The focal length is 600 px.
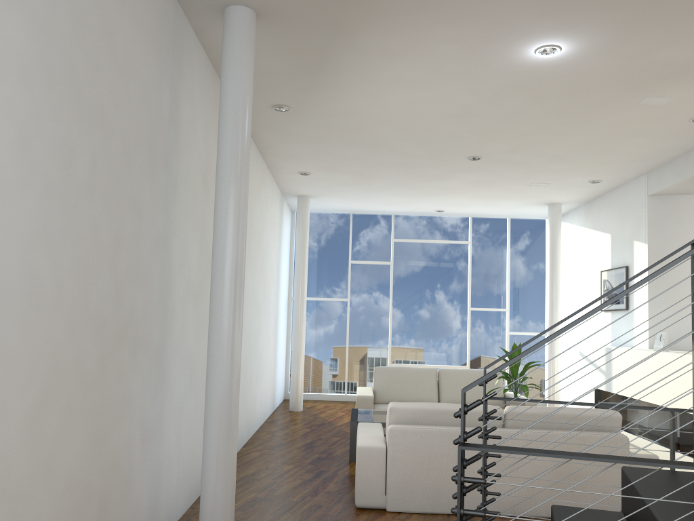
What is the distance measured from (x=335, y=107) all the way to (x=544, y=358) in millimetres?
5037

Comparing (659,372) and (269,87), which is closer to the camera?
(269,87)

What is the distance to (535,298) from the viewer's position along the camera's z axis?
775 cm

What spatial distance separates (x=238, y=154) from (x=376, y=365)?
5368mm

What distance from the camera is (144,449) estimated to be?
2434 mm

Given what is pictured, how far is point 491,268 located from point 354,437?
4.12 metres

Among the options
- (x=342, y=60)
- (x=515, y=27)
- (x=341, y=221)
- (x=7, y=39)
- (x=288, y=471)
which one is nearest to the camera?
(x=7, y=39)

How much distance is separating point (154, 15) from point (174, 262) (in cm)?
104

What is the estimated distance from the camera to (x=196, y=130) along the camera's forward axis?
3.08 m

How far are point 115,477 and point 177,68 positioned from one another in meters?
1.75

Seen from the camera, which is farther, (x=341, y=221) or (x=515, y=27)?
(x=341, y=221)

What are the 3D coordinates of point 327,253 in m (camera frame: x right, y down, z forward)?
(-0.26, -0.30, 7.80)

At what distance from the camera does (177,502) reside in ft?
9.64

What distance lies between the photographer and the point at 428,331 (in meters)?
7.72

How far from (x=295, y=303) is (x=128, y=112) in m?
4.65

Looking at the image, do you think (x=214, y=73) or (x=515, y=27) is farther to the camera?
(x=214, y=73)

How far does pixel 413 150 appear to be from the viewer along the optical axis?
4900mm

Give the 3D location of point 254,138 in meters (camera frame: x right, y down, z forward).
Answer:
(-0.72, -1.08, 4.69)

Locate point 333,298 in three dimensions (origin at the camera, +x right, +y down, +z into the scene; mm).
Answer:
(-171, 283, 7759)

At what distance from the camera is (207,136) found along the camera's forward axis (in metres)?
3.29

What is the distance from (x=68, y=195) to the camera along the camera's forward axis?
172cm

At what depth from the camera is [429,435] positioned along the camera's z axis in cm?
320

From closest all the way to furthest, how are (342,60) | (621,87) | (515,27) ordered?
(515,27) < (342,60) < (621,87)
